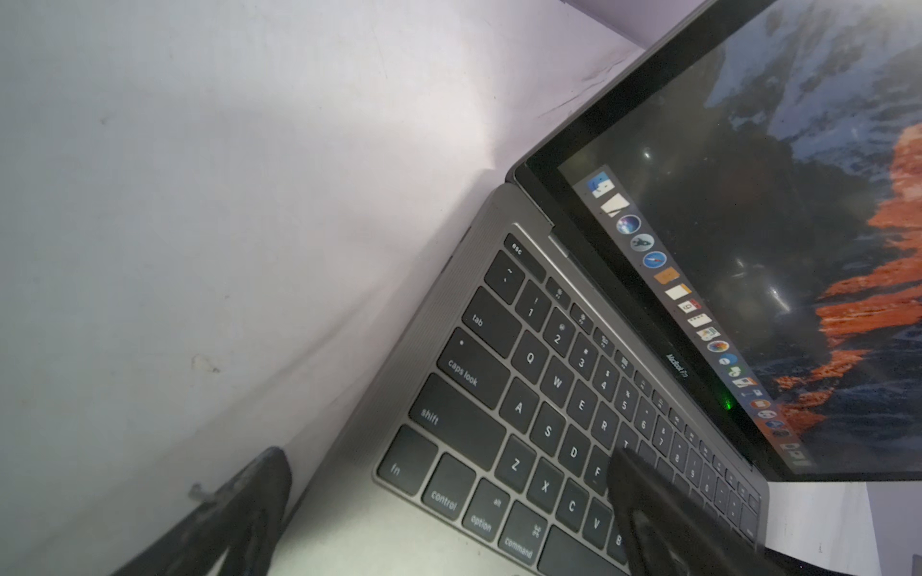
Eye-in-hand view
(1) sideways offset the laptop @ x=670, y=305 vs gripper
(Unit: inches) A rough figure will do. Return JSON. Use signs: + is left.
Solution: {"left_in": -5}
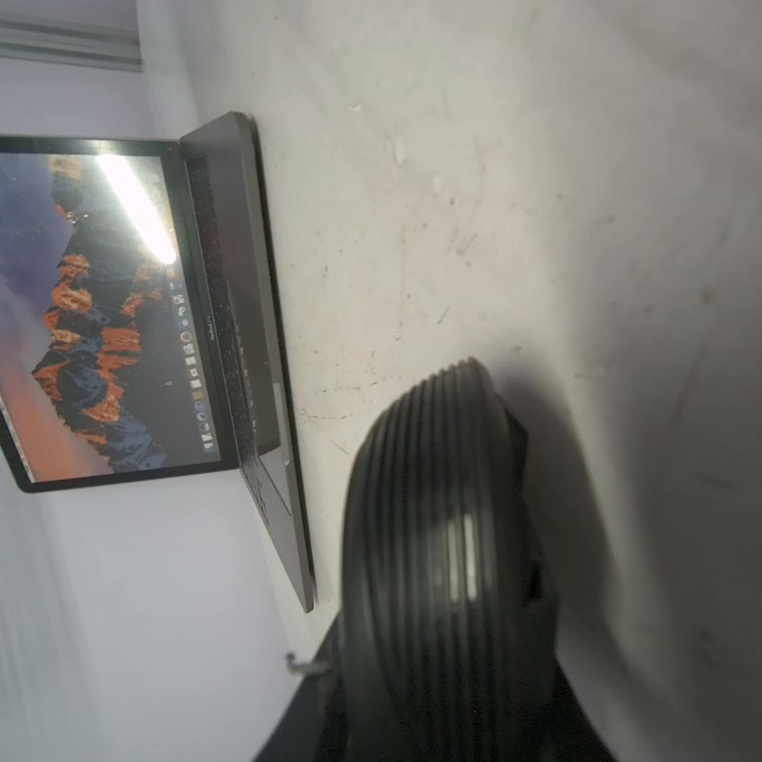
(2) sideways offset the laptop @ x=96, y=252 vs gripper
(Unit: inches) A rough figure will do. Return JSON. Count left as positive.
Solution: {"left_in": 12}
